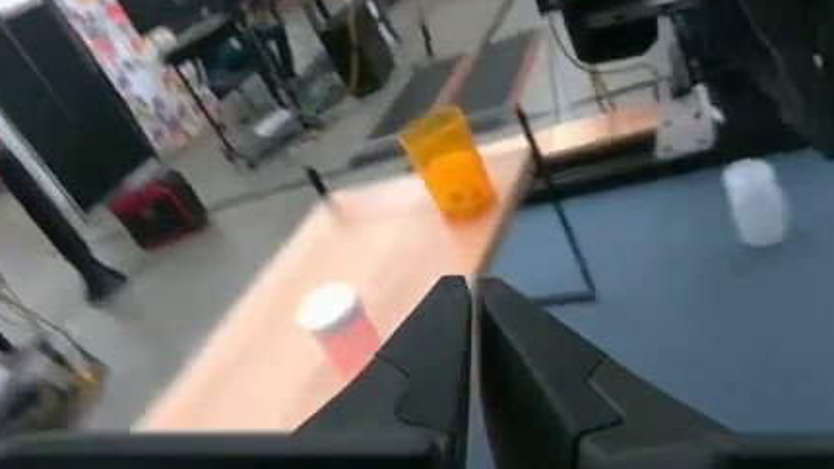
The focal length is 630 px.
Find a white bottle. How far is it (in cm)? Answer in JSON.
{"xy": [755, 196], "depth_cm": 45.7}
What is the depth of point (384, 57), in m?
4.248
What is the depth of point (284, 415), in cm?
32.3
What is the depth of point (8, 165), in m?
3.096
